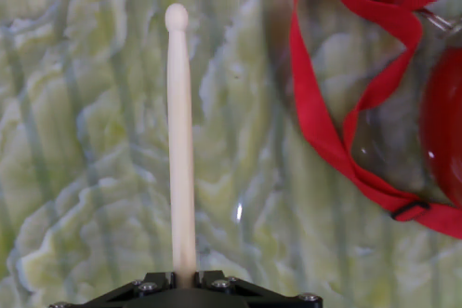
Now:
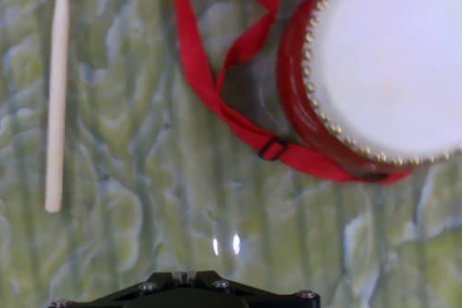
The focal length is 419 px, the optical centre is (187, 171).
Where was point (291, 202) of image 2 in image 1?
[426, 266]
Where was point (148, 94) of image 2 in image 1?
[254, 151]
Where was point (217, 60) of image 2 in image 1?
[338, 107]
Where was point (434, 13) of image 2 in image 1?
out of view
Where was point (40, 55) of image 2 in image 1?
[121, 113]
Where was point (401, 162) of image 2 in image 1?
out of view
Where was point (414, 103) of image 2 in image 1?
out of view
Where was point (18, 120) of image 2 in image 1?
[100, 192]
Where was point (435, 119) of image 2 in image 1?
out of view
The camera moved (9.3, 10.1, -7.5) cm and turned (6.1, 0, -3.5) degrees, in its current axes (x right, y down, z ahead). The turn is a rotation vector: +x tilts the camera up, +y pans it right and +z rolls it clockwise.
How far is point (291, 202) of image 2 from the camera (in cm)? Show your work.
Match in image 1: (426, 266)
Lens distortion: small
With the camera's turn undone = (426, 266) rotated by (-6.1, 0, 3.5) degrees = (426, 329)
Shift in x = 426 − 291 = 135 px
Pixels from centre = 426 − 187 = 239 px
Depth = (focal length × move right − pixels from centre × move ahead) / shift = (419 × 9.3 − 239 × (-7.5)) / 135 = (3896.7 − (-1792.5)) / 135 = 5689.2 / 135 = 42.1 cm
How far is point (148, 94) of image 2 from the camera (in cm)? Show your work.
Match in image 1: (254, 151)
Lens distortion: small
With the camera's turn undone = (254, 151) rotated by (-6.1, 0, 3.5) degrees = (254, 200)
Shift in x = 254 − 148 = 106 px
Pixels from centre = 254 − 187 = 67 px
Depth = (focal length × move right − pixels from centre × move ahead) / shift = (419 × 9.3 − 67 × (-7.5)) / 106 = (3896.7 − (-502.5)) / 106 = 4399.2 / 106 = 41.5 cm
